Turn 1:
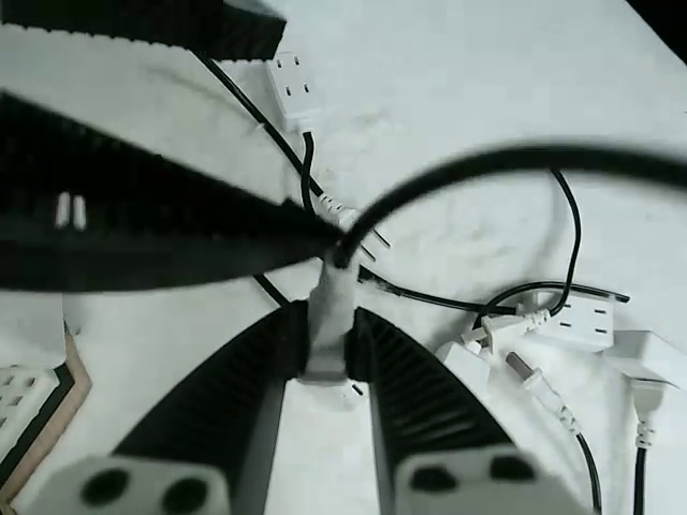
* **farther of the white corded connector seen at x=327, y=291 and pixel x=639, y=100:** Pixel x=639, y=100.
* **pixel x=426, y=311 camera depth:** 29.0 cm.
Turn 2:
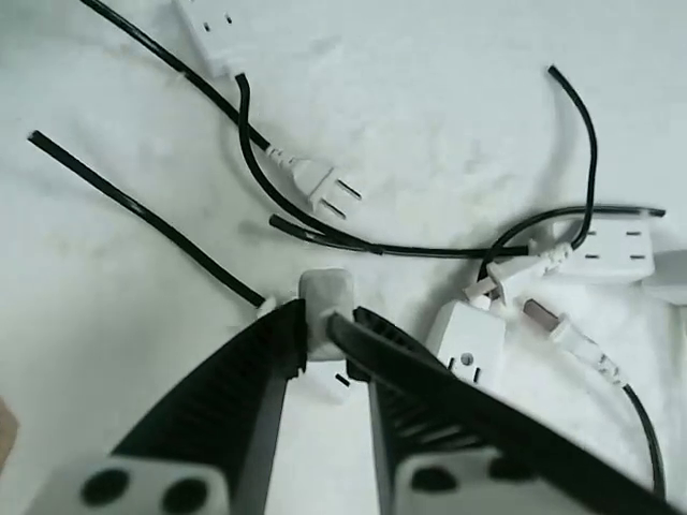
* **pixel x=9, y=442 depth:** 19.1 cm.
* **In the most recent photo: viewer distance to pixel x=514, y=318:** 23.3 cm.
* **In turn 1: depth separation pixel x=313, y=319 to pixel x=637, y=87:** 26.7 cm.
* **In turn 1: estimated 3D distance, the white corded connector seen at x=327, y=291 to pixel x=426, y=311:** 18.4 cm.
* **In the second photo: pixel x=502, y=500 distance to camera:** 6.8 cm.
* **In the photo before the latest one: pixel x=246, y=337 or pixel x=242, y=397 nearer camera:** Pixel x=242, y=397.
